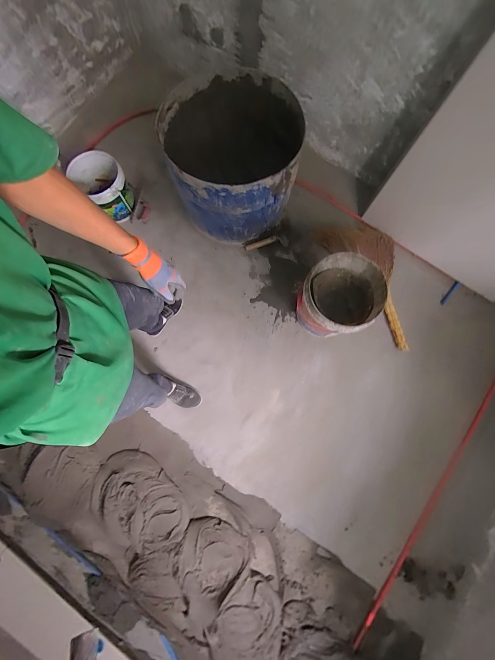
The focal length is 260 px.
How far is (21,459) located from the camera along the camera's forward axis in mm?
1148

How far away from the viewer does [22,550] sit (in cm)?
110.5

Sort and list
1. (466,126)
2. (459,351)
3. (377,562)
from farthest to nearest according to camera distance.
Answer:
(459,351) > (377,562) > (466,126)

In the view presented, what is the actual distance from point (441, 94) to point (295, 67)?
0.591 metres

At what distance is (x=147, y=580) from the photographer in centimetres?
107.6

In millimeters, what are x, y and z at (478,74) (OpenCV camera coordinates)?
(746, -825, 848)

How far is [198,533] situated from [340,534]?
60.7 cm

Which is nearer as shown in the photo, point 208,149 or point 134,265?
point 134,265

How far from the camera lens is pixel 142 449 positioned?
119.1 centimetres

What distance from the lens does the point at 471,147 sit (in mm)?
1045

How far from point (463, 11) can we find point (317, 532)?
1814 mm

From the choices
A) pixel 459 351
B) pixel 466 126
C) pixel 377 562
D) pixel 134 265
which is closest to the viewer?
pixel 134 265

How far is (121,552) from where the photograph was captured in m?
1.104

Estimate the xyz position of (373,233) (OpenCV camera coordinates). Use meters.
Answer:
(0.654, -0.501, 1.365)

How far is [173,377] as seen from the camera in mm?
1282

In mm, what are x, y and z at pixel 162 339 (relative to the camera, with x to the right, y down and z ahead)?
(-423, 49, 1306)

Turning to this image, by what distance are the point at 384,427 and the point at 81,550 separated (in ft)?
4.726

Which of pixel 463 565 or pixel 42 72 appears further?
pixel 42 72

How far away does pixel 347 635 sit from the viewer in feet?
3.430

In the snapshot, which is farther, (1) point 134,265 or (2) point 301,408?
(2) point 301,408

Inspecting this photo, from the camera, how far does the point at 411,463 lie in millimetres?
1199

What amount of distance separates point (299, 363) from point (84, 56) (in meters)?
1.790

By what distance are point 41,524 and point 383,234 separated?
2.063 m
